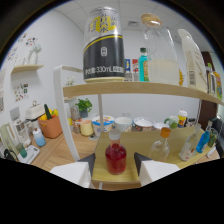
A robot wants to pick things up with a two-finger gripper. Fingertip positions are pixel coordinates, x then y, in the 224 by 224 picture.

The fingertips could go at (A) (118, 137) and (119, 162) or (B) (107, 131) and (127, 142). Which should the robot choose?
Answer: A

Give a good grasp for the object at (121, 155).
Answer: [[100, 158], [126, 138]]

